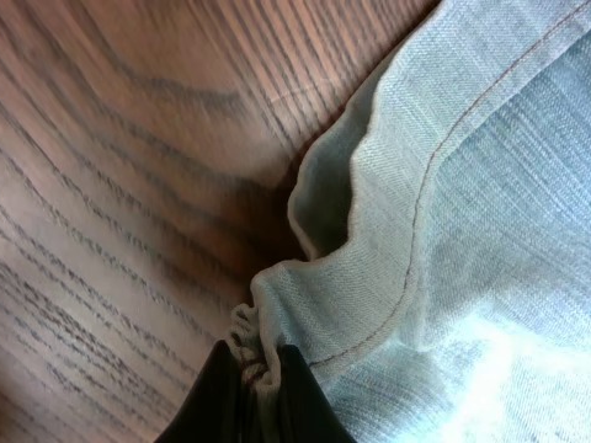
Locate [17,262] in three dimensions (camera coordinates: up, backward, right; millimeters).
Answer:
(-11, -102, -76)

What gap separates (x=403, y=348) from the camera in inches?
4.64

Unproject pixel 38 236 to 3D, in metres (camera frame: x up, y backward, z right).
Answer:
(-0.004, -0.102, -0.069)

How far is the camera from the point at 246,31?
10.3 cm

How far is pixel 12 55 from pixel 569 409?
20.1 centimetres

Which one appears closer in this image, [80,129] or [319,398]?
[319,398]

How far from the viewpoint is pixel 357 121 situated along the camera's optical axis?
0.11 m

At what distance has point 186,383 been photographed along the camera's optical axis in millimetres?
123

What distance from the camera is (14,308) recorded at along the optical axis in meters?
0.10

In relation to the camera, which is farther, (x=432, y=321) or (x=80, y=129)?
(x=432, y=321)

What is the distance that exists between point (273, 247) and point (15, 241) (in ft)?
0.23

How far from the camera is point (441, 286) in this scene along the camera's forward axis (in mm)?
118

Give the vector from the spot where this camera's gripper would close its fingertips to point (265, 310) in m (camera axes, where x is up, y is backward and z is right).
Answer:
(0.012, -0.002, 0.002)

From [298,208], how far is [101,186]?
0.05 meters

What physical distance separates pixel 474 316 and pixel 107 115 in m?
0.12

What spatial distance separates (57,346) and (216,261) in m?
0.05

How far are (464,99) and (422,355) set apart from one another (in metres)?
0.07

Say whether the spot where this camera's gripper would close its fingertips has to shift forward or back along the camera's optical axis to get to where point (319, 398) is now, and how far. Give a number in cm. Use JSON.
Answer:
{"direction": "back", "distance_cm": 2.7}

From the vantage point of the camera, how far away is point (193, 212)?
0.11m

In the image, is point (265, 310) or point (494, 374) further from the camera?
point (494, 374)

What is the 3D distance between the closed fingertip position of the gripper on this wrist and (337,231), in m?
0.04

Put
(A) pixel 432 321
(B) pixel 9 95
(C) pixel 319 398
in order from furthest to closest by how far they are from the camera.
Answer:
(A) pixel 432 321 → (B) pixel 9 95 → (C) pixel 319 398

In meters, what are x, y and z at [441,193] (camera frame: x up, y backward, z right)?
(0.008, -0.114, 0.040)

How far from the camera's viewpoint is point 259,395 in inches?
3.32

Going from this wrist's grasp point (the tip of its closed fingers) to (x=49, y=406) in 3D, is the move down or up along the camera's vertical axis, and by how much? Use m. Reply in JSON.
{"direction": "down", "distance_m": 0.022}

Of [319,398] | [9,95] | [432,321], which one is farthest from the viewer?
[432,321]

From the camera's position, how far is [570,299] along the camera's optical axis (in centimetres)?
12.9
